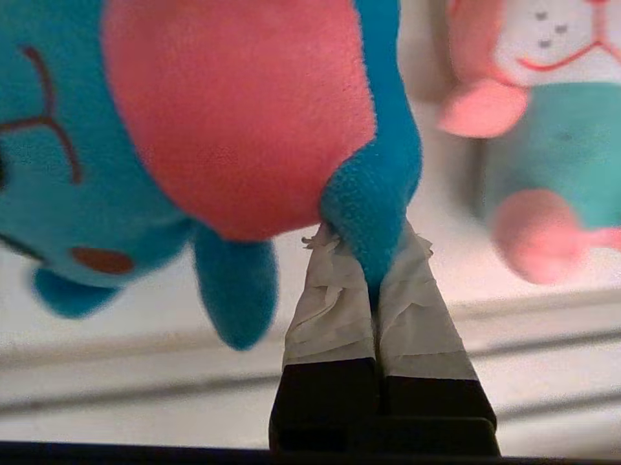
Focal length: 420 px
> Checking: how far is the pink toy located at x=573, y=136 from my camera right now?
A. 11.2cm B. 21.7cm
B
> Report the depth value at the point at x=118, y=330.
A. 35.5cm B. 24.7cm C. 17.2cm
B
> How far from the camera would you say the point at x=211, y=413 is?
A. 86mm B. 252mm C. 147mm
B
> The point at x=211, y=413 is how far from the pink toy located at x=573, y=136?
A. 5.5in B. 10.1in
B
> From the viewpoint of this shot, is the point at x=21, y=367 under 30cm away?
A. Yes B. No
A
